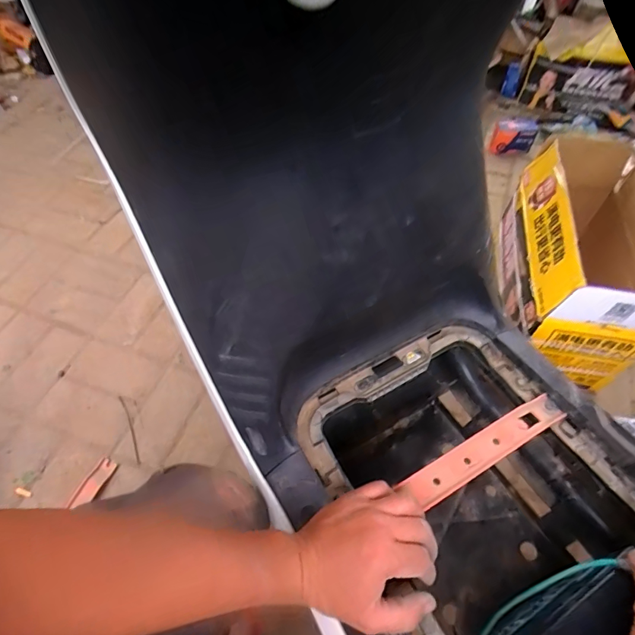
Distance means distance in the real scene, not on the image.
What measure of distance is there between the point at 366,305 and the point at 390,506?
0.182 meters

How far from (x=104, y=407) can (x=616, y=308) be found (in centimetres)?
90.6

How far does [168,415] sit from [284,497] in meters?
0.455

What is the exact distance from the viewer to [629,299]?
0.607 m

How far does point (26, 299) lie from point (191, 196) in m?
0.697

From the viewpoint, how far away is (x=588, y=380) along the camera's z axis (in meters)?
0.779

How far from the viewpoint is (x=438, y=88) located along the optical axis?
0.319 metres

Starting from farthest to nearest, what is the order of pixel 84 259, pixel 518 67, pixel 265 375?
pixel 518 67
pixel 84 259
pixel 265 375

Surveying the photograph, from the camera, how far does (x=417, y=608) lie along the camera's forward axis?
1.081 feet

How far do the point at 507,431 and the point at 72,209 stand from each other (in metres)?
1.262

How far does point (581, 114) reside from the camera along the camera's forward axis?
1342mm

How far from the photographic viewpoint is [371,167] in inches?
13.27

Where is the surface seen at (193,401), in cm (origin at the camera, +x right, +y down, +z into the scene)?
(-24.3, 16.5, 81.8)

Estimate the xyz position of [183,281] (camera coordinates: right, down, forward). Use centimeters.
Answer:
(-11.7, -3.2, 36.4)

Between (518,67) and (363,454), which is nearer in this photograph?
(363,454)

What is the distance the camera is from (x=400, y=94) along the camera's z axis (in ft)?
1.009

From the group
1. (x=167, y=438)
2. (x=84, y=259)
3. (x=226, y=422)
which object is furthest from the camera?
(x=84, y=259)

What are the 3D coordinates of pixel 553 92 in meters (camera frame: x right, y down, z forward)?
(0.766, -0.729, 1.353)

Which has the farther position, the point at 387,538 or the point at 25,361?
the point at 25,361

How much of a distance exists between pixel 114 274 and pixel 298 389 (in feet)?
2.488

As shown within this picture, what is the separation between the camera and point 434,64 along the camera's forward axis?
30.2 cm

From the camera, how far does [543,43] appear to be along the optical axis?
4.269ft
